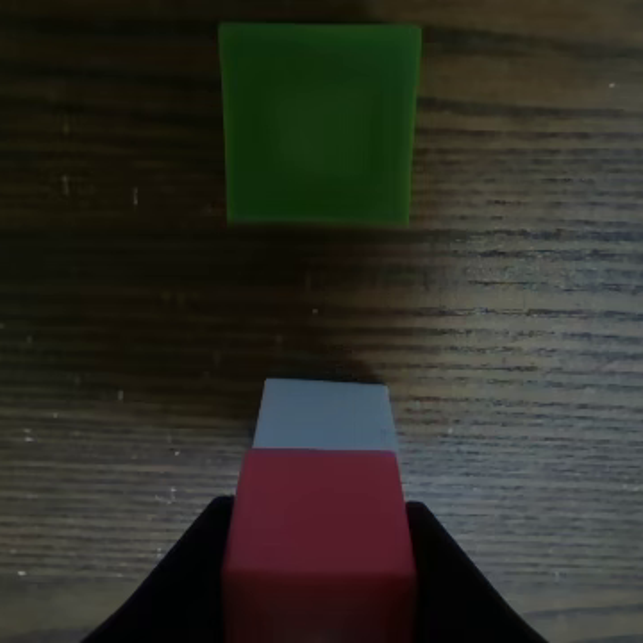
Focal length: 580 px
Operator: With y measured downward from the top of the image, whose center has the higher y number, the grey cube near (324,415) or the green cube near (320,122)?
Robot: the grey cube
Operator: In standard image coordinates, where y grows downward, which of the grey cube near (324,415) or the green cube near (320,122) has the larger y value?
Robot: the grey cube
